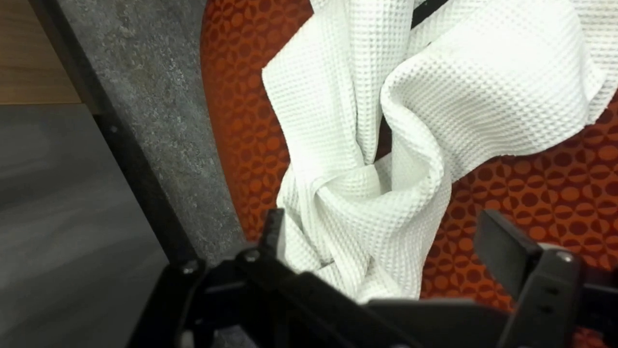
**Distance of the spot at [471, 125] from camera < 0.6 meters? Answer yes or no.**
Yes.

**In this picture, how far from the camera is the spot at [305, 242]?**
0.309 meters.

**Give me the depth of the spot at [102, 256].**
0.785 meters.

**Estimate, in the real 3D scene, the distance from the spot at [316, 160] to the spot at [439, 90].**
0.113 meters.

